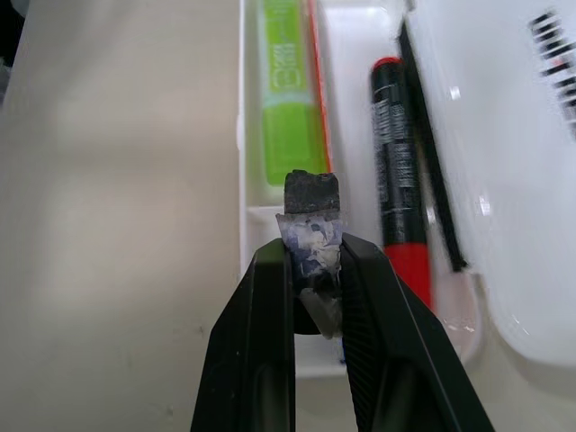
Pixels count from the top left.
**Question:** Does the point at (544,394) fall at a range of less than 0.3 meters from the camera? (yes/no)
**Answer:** Yes.

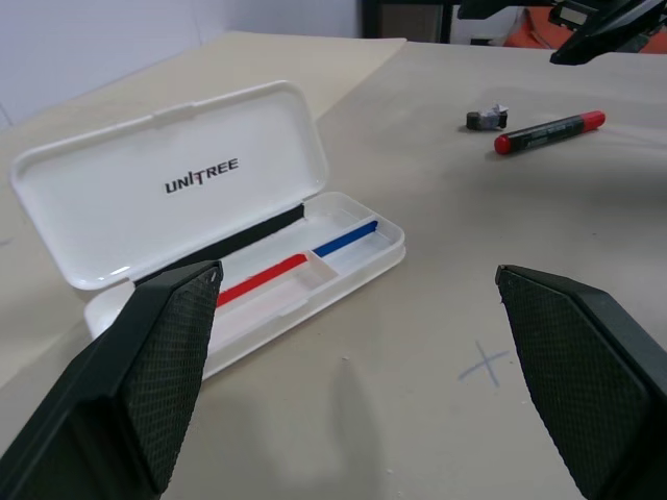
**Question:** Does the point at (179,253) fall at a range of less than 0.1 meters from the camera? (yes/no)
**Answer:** No.

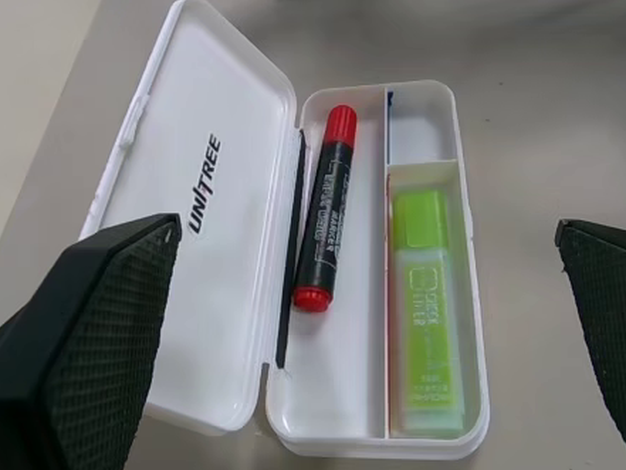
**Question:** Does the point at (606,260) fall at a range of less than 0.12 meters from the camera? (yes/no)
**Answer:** Yes.

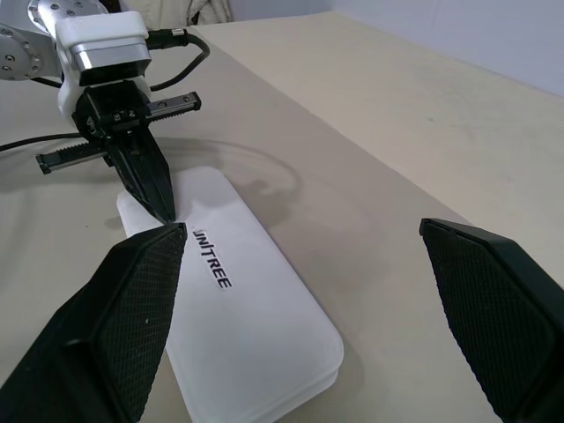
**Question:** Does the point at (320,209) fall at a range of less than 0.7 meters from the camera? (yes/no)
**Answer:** Yes.

